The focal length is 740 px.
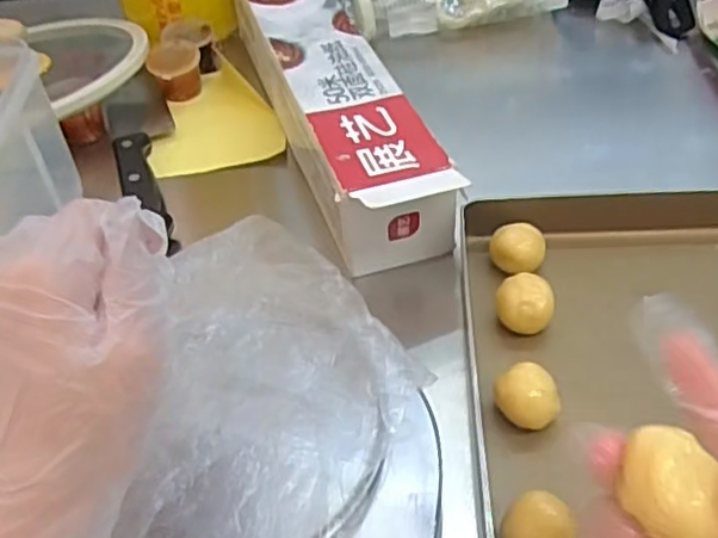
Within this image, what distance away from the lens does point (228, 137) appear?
1.698 feet

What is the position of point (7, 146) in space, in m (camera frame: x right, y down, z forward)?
(-0.179, -0.062, 0.380)

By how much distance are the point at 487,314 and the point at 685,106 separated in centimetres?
24.8

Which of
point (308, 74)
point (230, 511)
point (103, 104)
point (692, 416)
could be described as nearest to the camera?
point (692, 416)

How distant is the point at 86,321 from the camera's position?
218 millimetres

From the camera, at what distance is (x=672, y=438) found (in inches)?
7.40

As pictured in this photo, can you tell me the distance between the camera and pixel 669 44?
0.555 m

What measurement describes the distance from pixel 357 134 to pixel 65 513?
0.255 m

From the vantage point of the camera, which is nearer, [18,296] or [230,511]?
[18,296]

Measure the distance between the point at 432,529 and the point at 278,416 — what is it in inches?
2.95

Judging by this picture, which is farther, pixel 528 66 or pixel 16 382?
pixel 528 66

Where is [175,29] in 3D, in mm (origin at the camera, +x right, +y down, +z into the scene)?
(-142, -186, 578)

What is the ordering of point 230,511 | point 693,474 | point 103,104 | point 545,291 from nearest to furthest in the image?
point 693,474
point 230,511
point 545,291
point 103,104

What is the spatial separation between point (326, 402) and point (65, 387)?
4.63 inches

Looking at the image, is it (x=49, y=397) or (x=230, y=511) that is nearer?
(x=49, y=397)

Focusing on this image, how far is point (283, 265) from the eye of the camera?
0.355 meters

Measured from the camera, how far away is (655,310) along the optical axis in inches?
8.53

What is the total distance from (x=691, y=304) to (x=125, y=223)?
282mm

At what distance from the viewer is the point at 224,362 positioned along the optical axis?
32.6cm

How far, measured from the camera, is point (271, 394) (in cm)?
31.1

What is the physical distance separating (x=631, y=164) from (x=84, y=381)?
13.87 inches

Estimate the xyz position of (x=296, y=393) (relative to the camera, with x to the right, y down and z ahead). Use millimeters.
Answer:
(-26, 52, 310)

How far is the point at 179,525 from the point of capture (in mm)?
271
